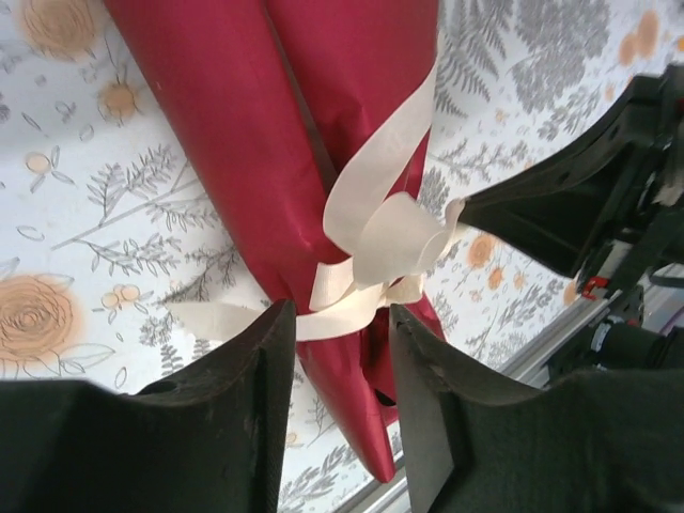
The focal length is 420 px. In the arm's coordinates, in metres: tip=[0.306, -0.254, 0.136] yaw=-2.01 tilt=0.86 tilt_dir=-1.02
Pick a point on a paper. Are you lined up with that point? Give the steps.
Paper: at (214, 128)
Spot straight below the gripper: (250, 264)
Offset right in the picture ≈ -0.020 m
Offset up in the picture ≈ 0.069 m
Picture right, in the arm's axes = (cos(yaw), sin(yaw)) = (cos(-2.01), sin(-2.01)) = (-0.425, -0.905)
Picture up, in the arm's axes = (-sin(yaw), cos(yaw)) = (0.905, -0.425)
Move = offset right · picture right + offset up · picture up = -0.020 · (-0.425, -0.905) + 0.069 · (0.905, -0.425) = (0.071, -0.011) m
Goal = tip + move = (0.306, -0.254) + (0.071, -0.011) = (0.377, -0.265) m
Distance to move = √(0.071² + (-0.011)²) = 0.072 m
Lined up (within 0.02 m)? 0.072 ≥ 0.02, so no
